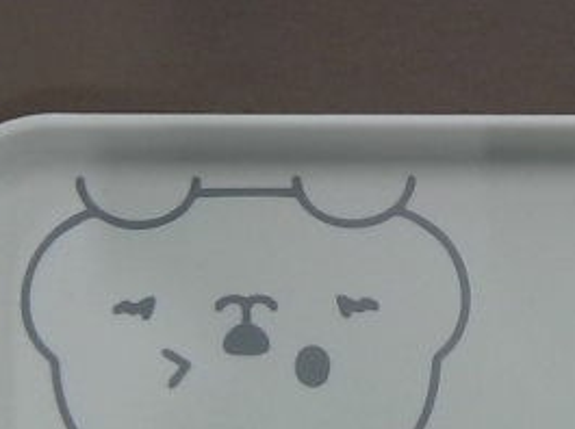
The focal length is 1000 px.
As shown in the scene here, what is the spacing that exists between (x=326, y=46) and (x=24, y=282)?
0.088 m

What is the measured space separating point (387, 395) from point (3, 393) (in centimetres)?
8.9

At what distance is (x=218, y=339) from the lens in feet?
0.785

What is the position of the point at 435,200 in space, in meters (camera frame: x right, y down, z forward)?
(0.034, -0.003, 0.232)

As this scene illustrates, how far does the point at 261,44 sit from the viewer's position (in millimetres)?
236

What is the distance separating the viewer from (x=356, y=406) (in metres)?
0.237

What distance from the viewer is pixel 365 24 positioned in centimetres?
23.3

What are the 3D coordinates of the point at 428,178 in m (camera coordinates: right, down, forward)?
(0.033, -0.008, 0.231)

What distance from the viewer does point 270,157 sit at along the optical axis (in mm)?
235

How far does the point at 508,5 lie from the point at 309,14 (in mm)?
47

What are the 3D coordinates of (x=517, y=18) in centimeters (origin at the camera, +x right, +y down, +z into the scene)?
(5.4, -4.6, 22.9)

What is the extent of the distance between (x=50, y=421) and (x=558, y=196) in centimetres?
12.9

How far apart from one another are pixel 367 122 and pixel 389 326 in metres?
0.048

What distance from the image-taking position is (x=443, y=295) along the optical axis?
0.764 feet

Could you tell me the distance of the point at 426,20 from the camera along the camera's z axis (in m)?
0.231

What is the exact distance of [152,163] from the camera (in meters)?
0.238

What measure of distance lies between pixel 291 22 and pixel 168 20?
1.13 inches

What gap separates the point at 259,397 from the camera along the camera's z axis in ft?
0.784
